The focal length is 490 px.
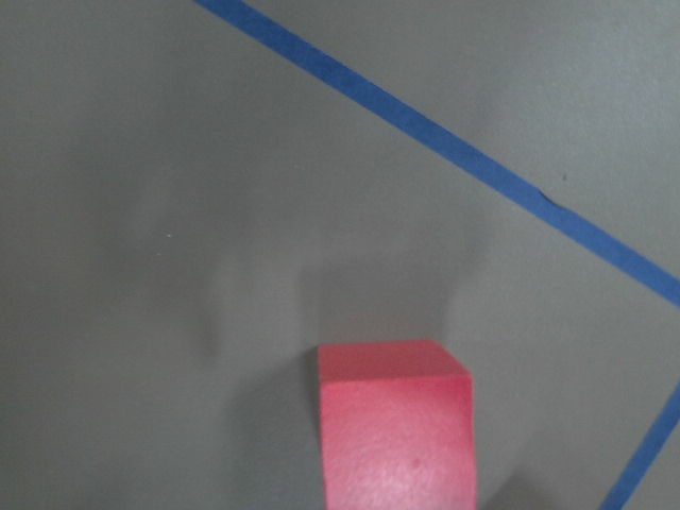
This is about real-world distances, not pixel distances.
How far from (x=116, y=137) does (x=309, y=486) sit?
0.545ft

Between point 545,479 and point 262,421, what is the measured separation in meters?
0.13

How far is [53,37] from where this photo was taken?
19.4cm

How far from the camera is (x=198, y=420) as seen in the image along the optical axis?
20.8 centimetres

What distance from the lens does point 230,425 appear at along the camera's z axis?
0.21 meters

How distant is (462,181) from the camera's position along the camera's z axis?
0.21 metres

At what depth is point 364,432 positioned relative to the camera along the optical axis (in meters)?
0.16

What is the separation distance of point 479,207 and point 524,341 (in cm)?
6.1

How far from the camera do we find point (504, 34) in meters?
0.20

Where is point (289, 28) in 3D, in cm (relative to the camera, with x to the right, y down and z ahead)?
(-2.0, -9.2, 19.8)

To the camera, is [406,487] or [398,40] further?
[398,40]

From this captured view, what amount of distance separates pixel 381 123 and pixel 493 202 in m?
0.06

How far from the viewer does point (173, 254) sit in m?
0.20

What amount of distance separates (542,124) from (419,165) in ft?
0.18

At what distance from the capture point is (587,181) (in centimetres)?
20.9

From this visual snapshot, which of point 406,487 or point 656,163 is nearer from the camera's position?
point 406,487

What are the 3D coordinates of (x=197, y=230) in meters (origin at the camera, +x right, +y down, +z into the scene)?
(-0.059, -0.011, 0.202)

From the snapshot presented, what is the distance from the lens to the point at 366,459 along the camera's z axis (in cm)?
15.9

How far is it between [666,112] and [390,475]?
0.612ft

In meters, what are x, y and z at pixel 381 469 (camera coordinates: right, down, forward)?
(0.014, 0.069, 0.159)
